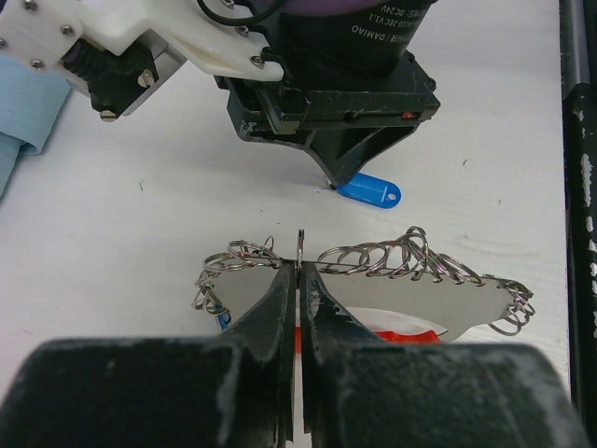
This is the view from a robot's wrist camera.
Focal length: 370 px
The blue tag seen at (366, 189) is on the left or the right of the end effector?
From what I can see, right.

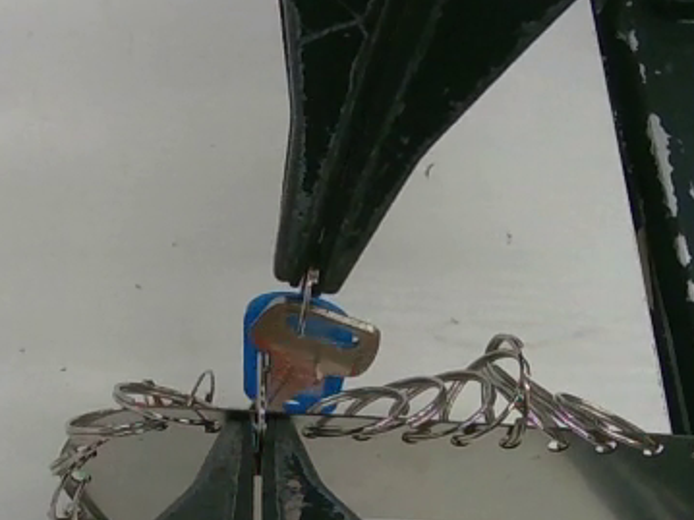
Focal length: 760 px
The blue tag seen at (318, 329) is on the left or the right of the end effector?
From what I can see, right.

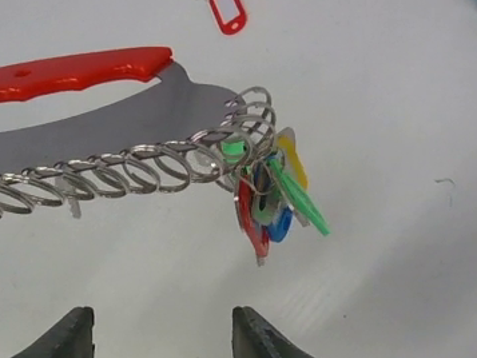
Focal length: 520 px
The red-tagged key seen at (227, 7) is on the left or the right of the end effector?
From what I can see, right.

